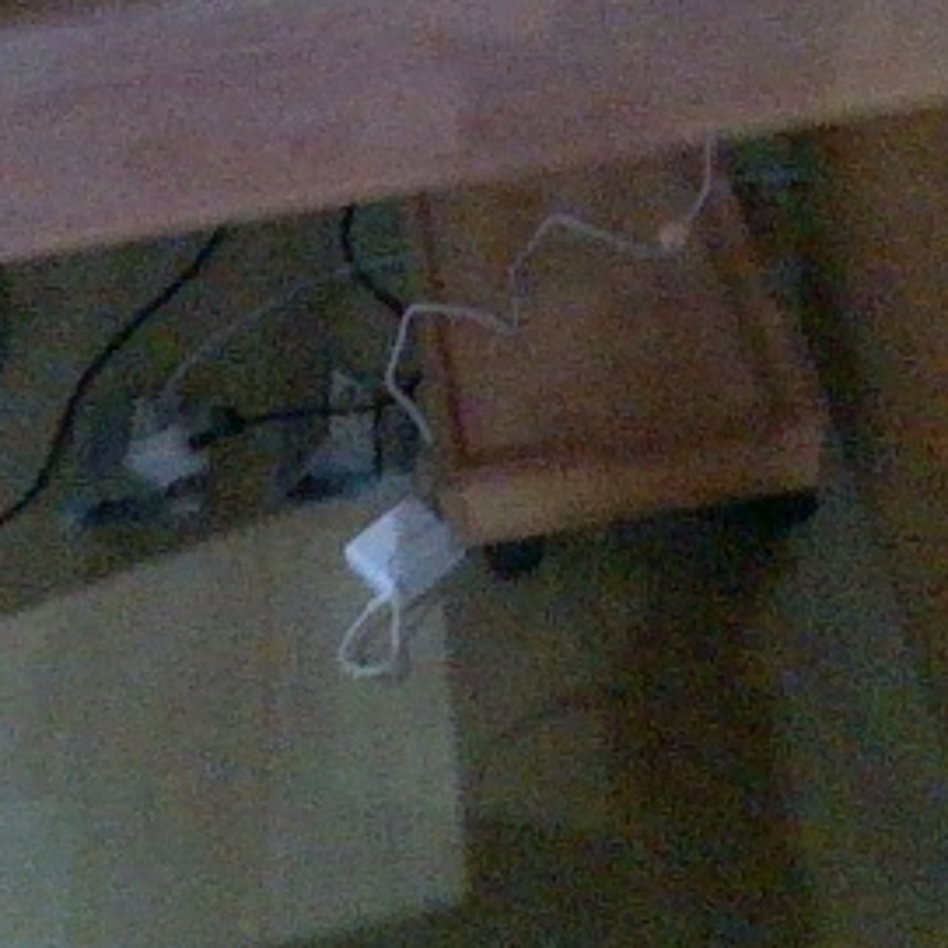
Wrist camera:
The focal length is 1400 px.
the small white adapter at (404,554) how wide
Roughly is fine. About 0.08m across.
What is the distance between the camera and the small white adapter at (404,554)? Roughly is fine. The small white adapter at (404,554) sits about 1.06m away.
